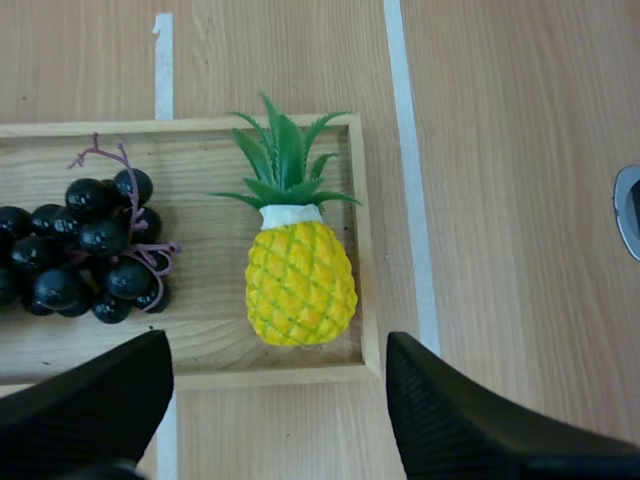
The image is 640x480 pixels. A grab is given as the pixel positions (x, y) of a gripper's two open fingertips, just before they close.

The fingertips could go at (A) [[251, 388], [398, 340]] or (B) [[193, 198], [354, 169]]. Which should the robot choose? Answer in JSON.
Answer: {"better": "B", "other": "misses"}

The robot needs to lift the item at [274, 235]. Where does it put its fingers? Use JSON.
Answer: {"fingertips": [[219, 271], [362, 229]]}

